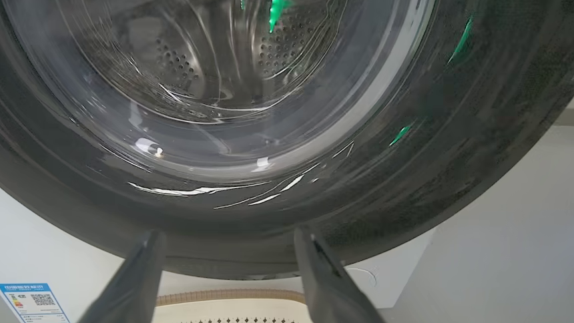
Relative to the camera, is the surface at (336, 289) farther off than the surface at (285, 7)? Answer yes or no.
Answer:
No.
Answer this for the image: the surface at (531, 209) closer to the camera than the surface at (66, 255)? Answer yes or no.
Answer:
No.
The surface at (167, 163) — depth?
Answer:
12.4 inches.
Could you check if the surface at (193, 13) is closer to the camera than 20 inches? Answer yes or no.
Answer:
Yes.
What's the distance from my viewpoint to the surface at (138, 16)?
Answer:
10.8 inches.
